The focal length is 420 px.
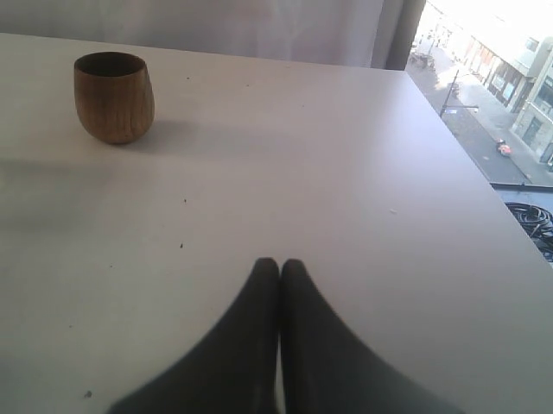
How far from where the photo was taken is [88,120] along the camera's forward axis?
0.429 meters

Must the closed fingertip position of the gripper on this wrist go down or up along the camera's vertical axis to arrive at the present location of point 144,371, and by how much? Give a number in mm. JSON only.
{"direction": "down", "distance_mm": 76}

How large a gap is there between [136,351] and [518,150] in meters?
2.457

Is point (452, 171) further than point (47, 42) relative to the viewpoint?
No

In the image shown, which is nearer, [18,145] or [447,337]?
[447,337]

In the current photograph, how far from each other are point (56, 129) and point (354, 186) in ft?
1.072

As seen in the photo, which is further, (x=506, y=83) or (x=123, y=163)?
(x=506, y=83)

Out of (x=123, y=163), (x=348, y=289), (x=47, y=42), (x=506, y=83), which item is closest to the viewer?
(x=348, y=289)

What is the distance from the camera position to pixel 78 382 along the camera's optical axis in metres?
0.247

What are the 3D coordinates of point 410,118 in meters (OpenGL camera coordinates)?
(0.186, 0.096, -0.586)

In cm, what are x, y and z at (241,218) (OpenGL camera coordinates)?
(-3.0, -2.7, -37.7)

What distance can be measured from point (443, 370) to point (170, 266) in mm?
202

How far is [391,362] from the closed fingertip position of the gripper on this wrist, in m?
0.191

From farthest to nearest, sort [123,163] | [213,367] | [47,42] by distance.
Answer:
[47,42]
[123,163]
[213,367]

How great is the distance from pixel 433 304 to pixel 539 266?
11.9cm

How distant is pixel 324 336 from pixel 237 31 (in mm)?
717

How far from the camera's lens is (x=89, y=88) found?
407 millimetres

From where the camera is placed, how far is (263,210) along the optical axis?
1.277 feet

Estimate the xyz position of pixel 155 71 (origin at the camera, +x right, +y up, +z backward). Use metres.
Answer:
(-0.177, 0.173, -0.630)

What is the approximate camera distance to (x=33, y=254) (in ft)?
1.056

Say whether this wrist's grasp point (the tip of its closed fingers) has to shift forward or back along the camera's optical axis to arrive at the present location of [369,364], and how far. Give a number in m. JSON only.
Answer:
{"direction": "back", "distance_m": 0.050}

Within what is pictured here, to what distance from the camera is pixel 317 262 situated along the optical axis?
0.343 meters

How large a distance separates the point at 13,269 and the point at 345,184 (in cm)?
29.7

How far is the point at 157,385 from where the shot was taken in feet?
0.201

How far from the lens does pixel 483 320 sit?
0.313 metres

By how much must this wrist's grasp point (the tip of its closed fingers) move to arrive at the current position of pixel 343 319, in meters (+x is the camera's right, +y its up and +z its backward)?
(0.046, -0.059, -0.180)

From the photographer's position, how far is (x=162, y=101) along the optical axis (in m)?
0.550
